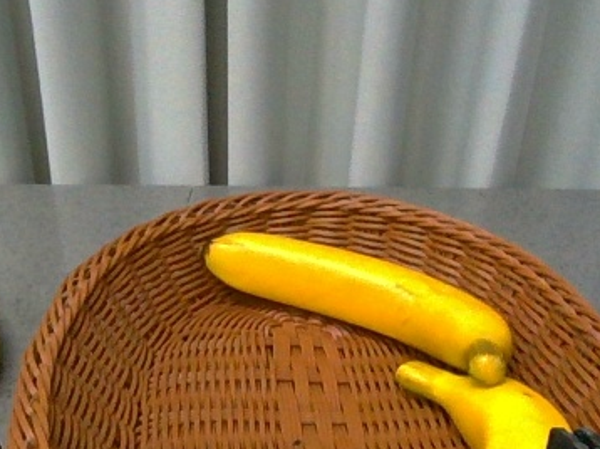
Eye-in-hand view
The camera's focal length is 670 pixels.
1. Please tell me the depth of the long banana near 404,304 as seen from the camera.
about 14 inches
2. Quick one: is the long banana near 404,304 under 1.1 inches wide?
no
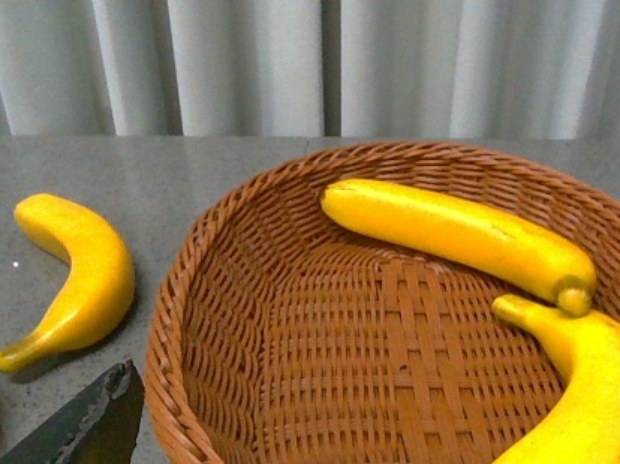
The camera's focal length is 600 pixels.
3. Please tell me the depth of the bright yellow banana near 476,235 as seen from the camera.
about 14 inches
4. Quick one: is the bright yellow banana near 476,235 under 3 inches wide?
yes
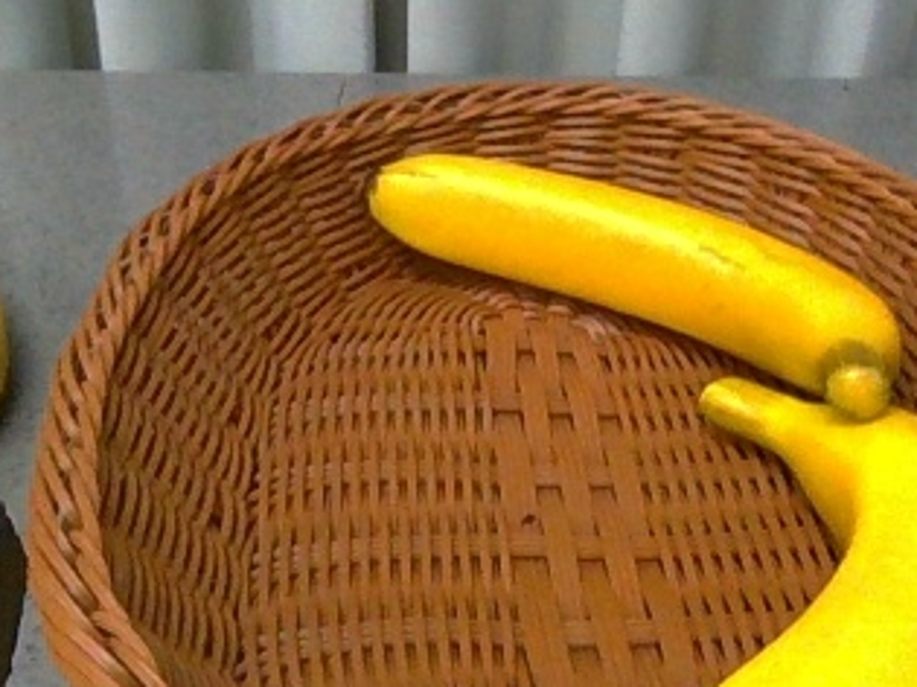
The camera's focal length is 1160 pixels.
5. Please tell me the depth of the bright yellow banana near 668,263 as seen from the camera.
about 14 inches
